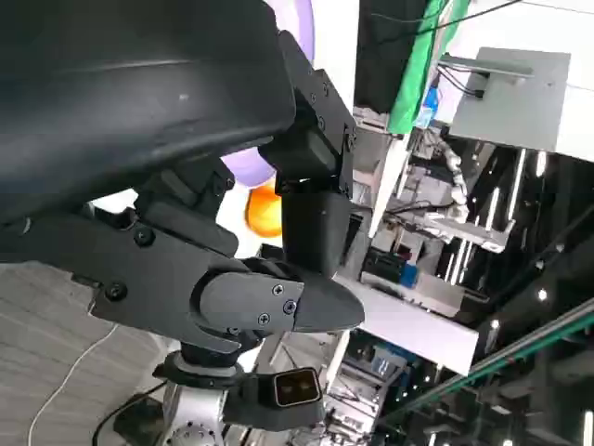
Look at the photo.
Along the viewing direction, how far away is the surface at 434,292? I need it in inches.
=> 165.7 in from the camera.
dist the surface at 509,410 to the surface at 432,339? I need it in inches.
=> approx 55.9 in
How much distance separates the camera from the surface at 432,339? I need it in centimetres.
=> 284.8 cm.
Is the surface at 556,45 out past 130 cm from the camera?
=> Yes.
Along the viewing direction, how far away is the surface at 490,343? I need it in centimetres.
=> I'd say 394.1 cm.
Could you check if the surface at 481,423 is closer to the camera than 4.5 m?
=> Yes.
